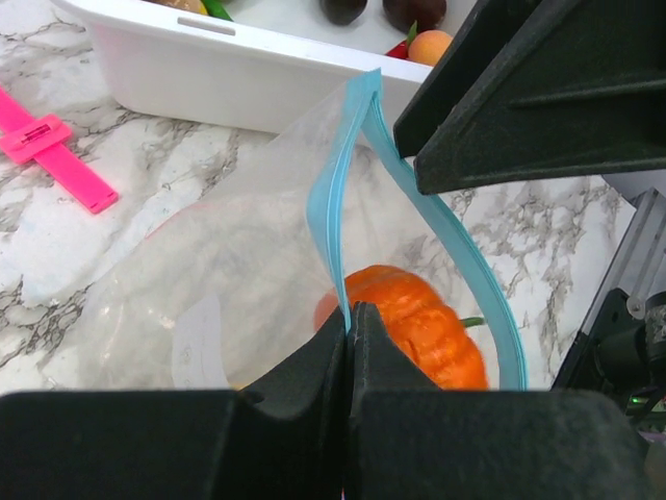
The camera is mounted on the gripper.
[INFO] viewer distance to the point at 604,415: 3.1 cm
[INFO] distance between the point at 331,67 and the point at 353,230: 16.8 cm
[INFO] the point at 604,415 to the point at 534,191 dist: 59.0 cm
[INFO] more distant of the point at 353,230 / the point at 534,191: the point at 534,191
[INFO] camera range to the point at 331,67: 34.8 cm
[INFO] the point at 369,410 z distance from camera: 3.3 cm
[INFO] the point at 114,323 z-depth: 36.6 cm
[INFO] camera range to the point at 14,365: 34.0 cm
